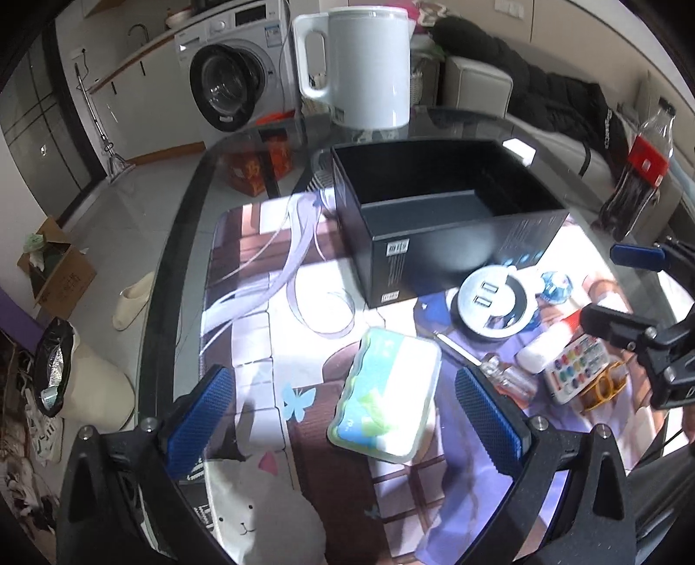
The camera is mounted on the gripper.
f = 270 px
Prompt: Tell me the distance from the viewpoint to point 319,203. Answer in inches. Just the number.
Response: 10.8

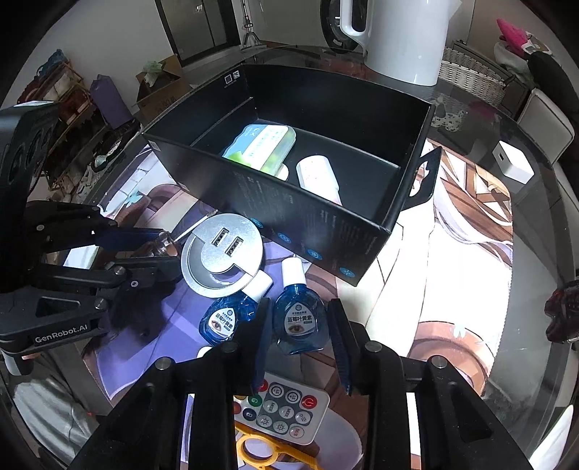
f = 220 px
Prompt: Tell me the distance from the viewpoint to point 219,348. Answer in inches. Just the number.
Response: 3.0

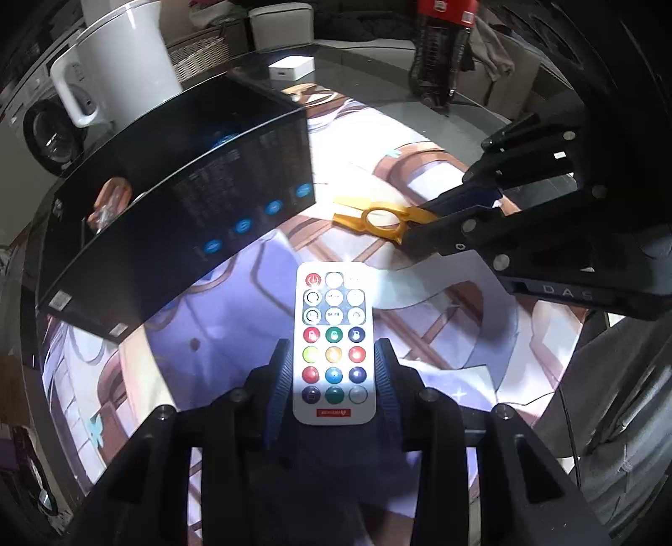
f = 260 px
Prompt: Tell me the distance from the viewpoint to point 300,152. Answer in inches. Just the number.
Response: 5.0

